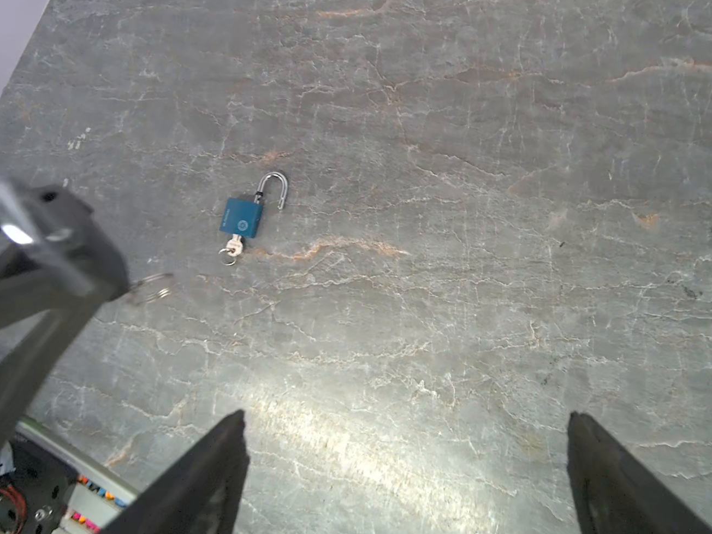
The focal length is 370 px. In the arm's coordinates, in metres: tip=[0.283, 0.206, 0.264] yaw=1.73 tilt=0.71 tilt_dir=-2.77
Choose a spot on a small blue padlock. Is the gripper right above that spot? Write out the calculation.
Small blue padlock: at (241, 218)
Where the gripper would land: (450, 347)
Error right in the image: about -0.213 m
Error up in the image: about 0.119 m
Image right, in the arm's axes = (cos(yaw), sin(yaw)) = (cos(1.73), sin(1.73)) = (-0.159, 0.987)
Image up, in the arm's axes = (-sin(yaw), cos(yaw)) = (-0.987, -0.159)
Move = error right * image right + error up * image up = -0.213 * (-0.159, 0.987) + 0.119 * (-0.987, -0.159) = (-0.084, -0.229) m
New position = tip + move = (0.283, 0.206) + (-0.084, -0.229) = (0.199, -0.023) m
Length of the move = sqrt((-0.084)^2 + (-0.229)^2) = 0.244 m
Lined up (within 0.02 m)? 0.244 >= 0.02, so no
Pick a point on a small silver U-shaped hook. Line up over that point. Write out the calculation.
Small silver U-shaped hook: at (270, 175)
Where the gripper would land: (450, 347)
Error right in the image: about -0.187 m
Error up in the image: about 0.165 m
Image right, in the arm's axes = (cos(yaw), sin(yaw)) = (cos(1.73), sin(1.73)) = (-0.159, 0.987)
Image up, in the arm's axes = (-sin(yaw), cos(yaw)) = (-0.987, -0.159)
Move = error right * image right + error up * image up = -0.187 * (-0.159, 0.987) + 0.165 * (-0.987, -0.159) = (-0.133, -0.211) m
New position = tip + move = (0.283, 0.206) + (-0.133, -0.211) = (0.150, -0.005) m
Length of the move = sqrt((-0.133)^2 + (-0.211)^2) = 0.249 m
Lined up to begin with (within 0.02 m)? 0.249 >= 0.02, so no
